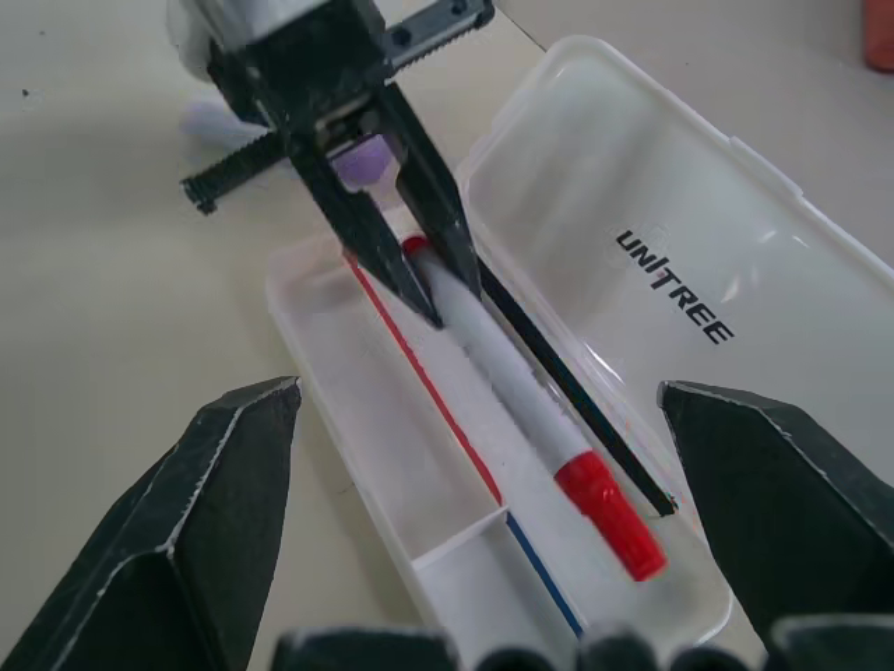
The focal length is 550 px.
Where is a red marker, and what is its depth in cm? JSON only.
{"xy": [521, 392], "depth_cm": 16.6}
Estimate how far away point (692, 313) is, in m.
0.19
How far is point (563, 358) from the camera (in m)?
0.21
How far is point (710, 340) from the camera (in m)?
0.18
